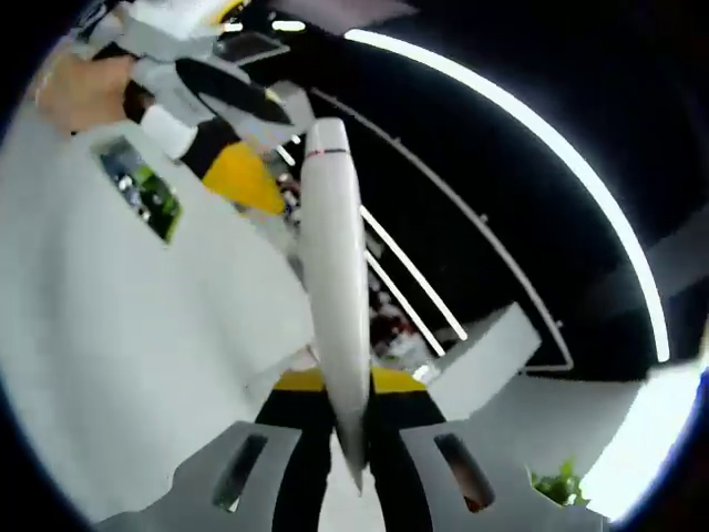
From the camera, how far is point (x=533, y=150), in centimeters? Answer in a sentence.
Along the camera's viewing axis, point (x=533, y=150) is 143.1 centimeters out.
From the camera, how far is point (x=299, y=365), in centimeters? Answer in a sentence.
Along the camera's viewing axis, point (x=299, y=365) is 19.3 centimeters out.
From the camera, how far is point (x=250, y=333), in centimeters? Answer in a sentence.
Along the camera's viewing axis, point (x=250, y=333) is 30.1 centimeters out.
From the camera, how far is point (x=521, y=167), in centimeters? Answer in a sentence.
Along the camera's viewing axis, point (x=521, y=167) is 166.7 centimeters out.
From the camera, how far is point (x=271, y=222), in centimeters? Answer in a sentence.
Along the camera's viewing axis, point (x=271, y=222) is 277.6 centimeters out.
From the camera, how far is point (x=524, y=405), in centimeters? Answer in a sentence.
Along the camera's viewing axis, point (x=524, y=405) is 212.8 centimeters out.
